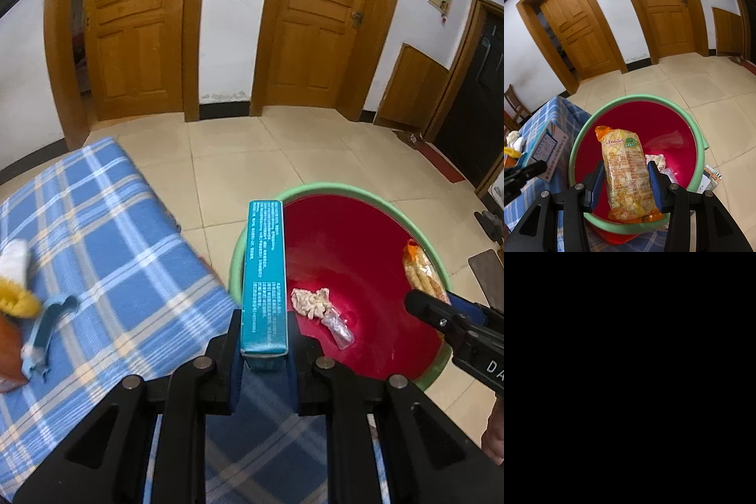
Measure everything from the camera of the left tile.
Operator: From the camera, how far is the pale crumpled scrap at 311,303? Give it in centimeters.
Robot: 41.3 cm
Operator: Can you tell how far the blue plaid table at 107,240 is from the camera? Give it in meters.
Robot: 0.173 m
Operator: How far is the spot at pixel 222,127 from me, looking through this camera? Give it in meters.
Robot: 1.385 m
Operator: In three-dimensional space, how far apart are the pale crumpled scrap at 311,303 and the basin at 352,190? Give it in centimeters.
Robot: 22.6 cm
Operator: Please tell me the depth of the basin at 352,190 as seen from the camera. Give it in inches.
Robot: 10.2 in
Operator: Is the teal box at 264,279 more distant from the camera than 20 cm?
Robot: no
